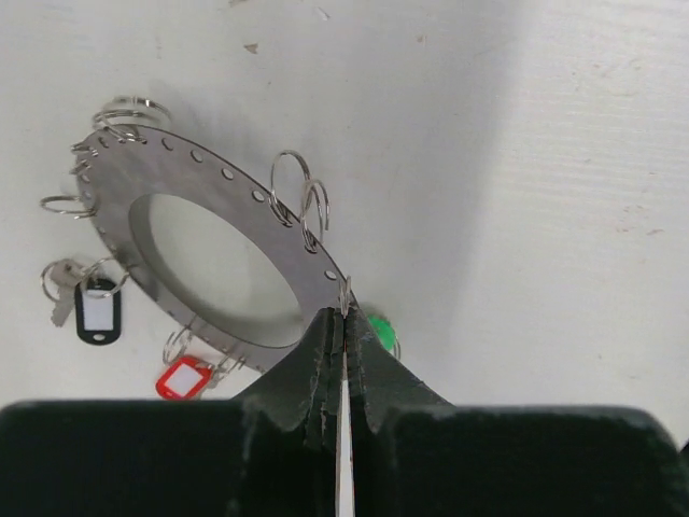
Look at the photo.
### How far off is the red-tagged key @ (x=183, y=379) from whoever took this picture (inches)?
approximately 10.9 inches

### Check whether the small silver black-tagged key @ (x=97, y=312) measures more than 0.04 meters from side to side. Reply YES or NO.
NO

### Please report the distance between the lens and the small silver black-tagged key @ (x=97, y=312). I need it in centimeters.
approximately 25.7 centimeters

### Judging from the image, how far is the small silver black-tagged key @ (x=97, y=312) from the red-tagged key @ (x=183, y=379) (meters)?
approximately 0.061 meters

